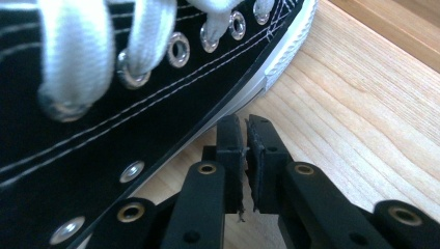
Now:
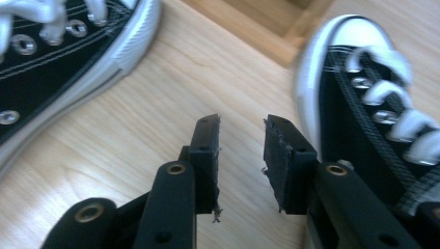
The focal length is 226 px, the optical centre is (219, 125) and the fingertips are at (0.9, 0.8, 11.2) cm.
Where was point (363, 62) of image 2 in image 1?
out of view
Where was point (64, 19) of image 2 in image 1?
[232, 9]
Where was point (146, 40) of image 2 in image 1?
[297, 50]
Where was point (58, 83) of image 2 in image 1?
[199, 113]
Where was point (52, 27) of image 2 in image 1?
[217, 22]
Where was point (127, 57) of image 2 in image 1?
[277, 73]
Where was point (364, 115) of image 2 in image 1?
out of view
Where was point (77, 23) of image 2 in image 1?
[240, 17]
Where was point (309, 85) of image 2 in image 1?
out of view
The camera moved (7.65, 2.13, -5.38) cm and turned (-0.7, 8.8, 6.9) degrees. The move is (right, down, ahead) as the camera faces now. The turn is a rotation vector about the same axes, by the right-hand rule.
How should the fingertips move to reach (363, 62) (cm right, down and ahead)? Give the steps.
Match in image 1: out of view, so can't triangulate
Depth by eye: about 18.8 cm
Right of the camera: about 12.2 cm
Down from the camera: about -5.2 cm
From the fingertips = (right, down, depth) - fingertips = (12.2, -5.2, 18.8) - (0.9, 0.8, 11.2) = (11.3, -6.0, 7.6) cm
Would the fingertips close on that exact spot? no
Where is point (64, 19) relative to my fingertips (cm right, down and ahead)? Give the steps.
Match in image 1: (232, 9)
Lens distortion: small
With the camera's turn undone = (232, 9) rotated by (0.7, -8.8, -6.9) degrees = (183, 6)
Disparity in x = 183 - 64 = 119 px
Pixels from centre = 183 - 219 = -36 px
Depth = (focal length * move right - pixels from centre * move ahead) / disparity = (226 * 7.65 - (-36) * (-5.38)) / 119 = (1728.9 - 193.68) / 119 = 1535.22 / 119 = 12.9 cm
Right of the camera = (x - centre x) * depth / focal length = (64 - 219) * 12.9 / 226 = -8.8 cm
Down from the camera = (y - centre y) * depth / focal length = (19 - 125) * 12.9 / 226 = -6.1 cm
From the fingertips = (right, down, depth) - fingertips = (-8.8, -6.1, 12.9) - (0.9, 0.8, 11.2) = (-9.7, -6.9, 1.7) cm
Would the fingertips close on that exact spot? no
